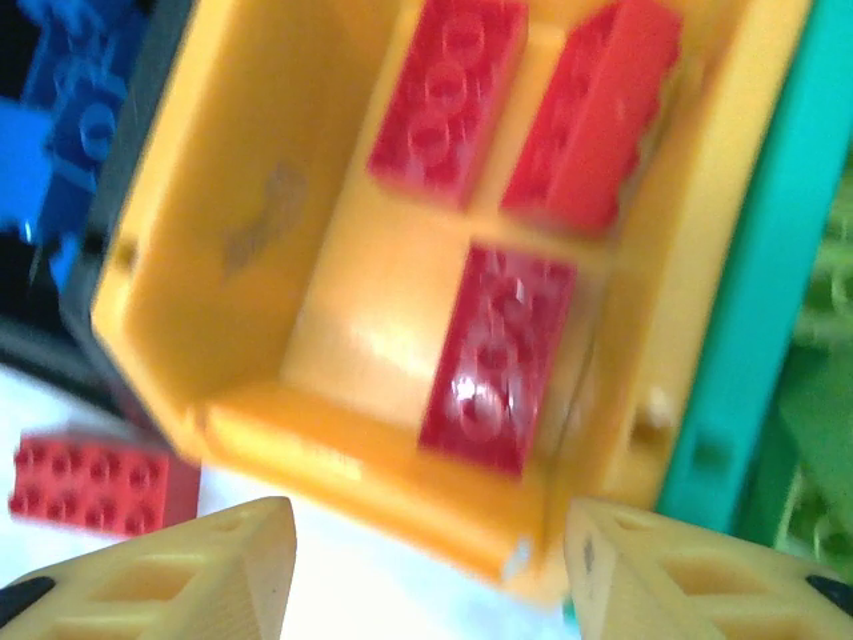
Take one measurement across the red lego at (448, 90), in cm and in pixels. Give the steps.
Physical span ≈ 3.3 cm
Edges: (401, 73), (500, 109)
Span in the image = √((500 - 401)² + (109 - 73)²) = 105 px
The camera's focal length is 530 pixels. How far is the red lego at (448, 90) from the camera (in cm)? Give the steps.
Depth = focal length · physical span / span in the image = 530 · 3.3 / 105 = 16.7 cm
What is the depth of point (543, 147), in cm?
15.6
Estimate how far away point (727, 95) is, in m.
0.093
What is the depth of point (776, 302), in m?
0.088
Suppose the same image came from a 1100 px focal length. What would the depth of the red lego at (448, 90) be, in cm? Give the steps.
Depth = focal length · physical span / span in the image = 1100 · 3.3 / 105 = 34.6 cm
